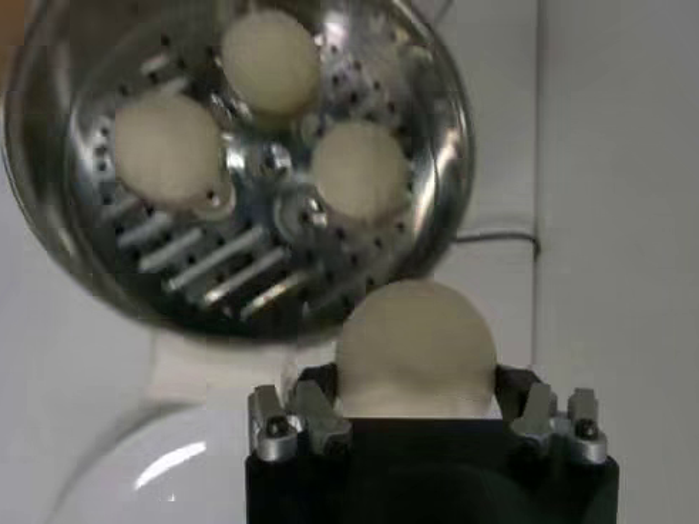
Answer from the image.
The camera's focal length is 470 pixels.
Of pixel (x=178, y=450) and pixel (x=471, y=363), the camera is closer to pixel (x=471, y=363).
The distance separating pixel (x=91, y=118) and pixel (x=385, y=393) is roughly 0.314 m.
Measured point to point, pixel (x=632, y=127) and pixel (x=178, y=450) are 0.531 m apart.
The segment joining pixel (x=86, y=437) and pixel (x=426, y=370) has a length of 0.382 m.
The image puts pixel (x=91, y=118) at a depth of 0.371 m.
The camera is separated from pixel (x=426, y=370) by 0.207 m.
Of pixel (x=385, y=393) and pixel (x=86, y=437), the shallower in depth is pixel (x=385, y=393).
